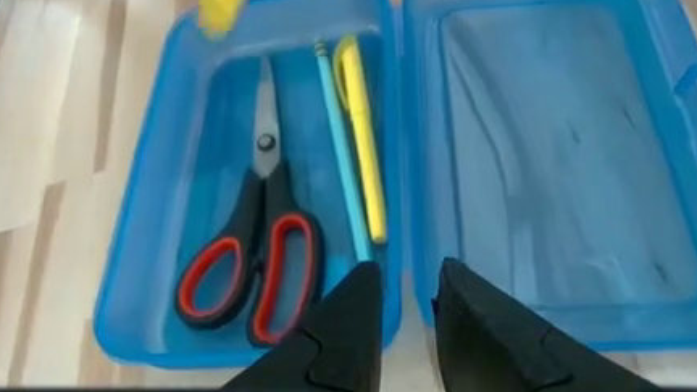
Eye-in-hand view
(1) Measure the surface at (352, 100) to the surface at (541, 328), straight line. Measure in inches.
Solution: 9 in or so.
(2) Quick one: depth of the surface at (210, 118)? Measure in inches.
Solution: 13 in.
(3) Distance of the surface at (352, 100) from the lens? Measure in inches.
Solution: Close to 11 in.
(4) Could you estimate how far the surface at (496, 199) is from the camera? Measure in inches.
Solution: Estimated at 10 in.
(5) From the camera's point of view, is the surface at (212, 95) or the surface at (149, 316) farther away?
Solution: The surface at (212, 95).
